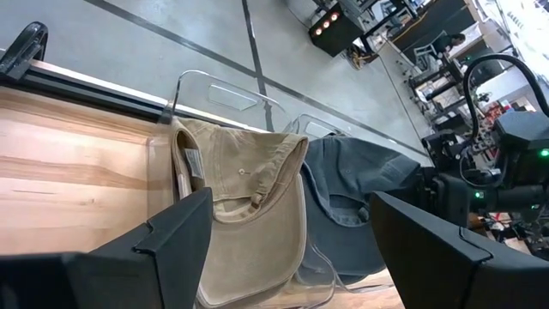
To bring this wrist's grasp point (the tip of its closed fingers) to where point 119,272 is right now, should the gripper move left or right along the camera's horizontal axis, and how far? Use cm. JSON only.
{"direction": "left", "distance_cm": 3.9}

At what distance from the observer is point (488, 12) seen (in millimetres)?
4396

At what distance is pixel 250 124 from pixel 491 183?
325 mm

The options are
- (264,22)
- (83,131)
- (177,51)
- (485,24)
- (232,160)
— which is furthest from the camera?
(485,24)

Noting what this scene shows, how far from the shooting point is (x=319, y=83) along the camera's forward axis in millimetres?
3185

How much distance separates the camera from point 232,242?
32.2 centimetres

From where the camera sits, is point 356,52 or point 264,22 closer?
point 264,22

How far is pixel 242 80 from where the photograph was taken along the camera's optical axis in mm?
2208

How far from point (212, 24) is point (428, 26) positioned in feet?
13.766

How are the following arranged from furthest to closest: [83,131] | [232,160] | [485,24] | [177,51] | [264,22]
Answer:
[485,24] > [264,22] > [177,51] > [232,160] > [83,131]

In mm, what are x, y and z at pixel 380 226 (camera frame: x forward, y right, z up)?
(99, 37, -25)

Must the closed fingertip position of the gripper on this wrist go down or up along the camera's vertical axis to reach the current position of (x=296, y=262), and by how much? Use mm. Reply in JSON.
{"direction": "down", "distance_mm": 107}

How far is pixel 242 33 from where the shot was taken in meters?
2.537

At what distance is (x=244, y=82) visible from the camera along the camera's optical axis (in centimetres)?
222.6

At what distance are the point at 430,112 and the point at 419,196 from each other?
5914 mm

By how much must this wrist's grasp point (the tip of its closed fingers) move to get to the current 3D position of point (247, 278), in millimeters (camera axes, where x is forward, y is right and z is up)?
(209, -44, -121)

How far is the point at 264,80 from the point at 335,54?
1783 mm

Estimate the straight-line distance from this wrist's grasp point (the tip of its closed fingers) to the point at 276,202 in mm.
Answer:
245

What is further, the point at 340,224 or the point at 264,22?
the point at 264,22

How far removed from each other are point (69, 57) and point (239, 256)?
4.855 ft

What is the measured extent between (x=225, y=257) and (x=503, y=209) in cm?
35.0

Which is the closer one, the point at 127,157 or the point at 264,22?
the point at 127,157

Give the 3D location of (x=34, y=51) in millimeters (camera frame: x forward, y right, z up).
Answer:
(289, -254, 111)

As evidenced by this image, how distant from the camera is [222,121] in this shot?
406mm

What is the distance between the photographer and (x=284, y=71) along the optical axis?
275.7 cm

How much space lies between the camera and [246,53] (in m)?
2.426

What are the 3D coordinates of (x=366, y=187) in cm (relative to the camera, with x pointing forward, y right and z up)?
(44.8, 14.5, -4.9)
